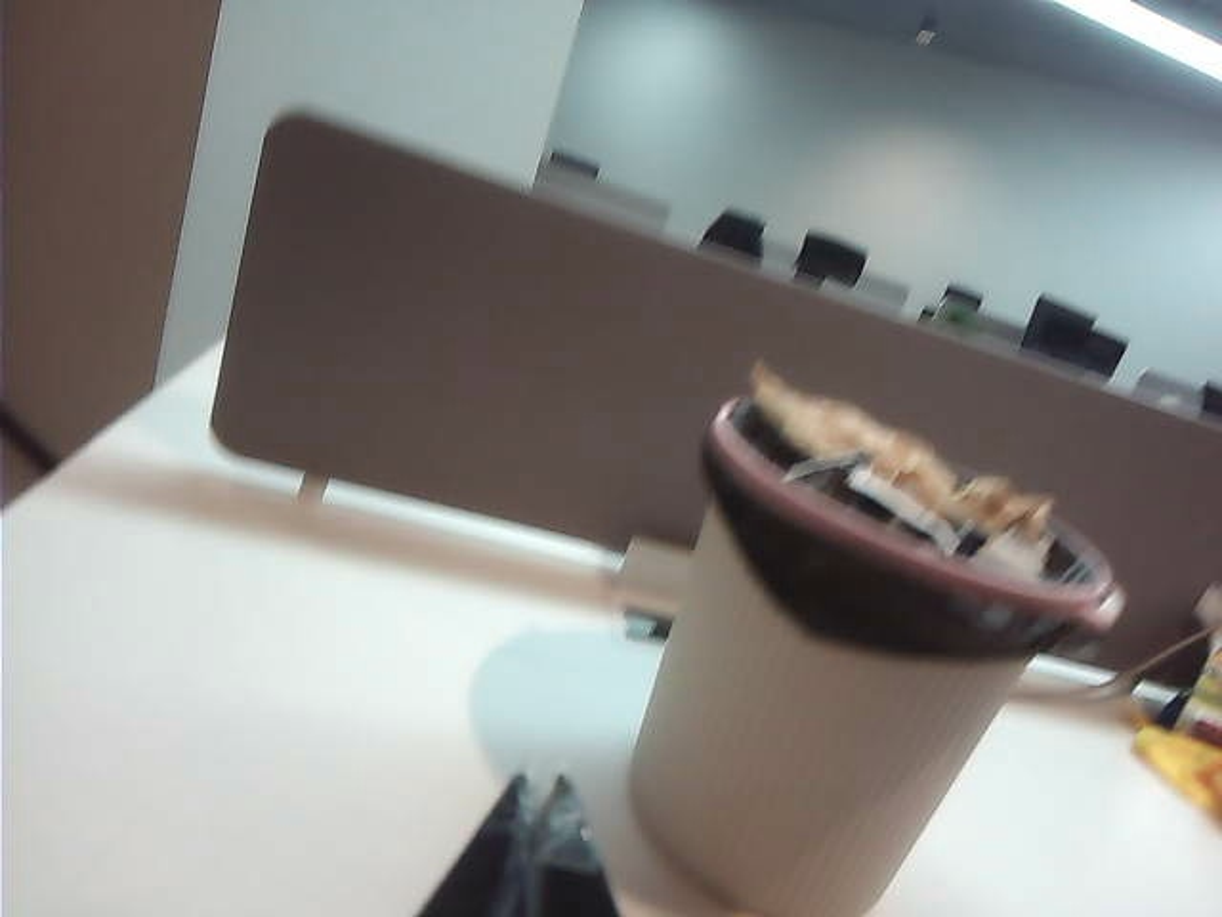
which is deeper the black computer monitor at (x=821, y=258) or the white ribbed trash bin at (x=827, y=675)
The black computer monitor
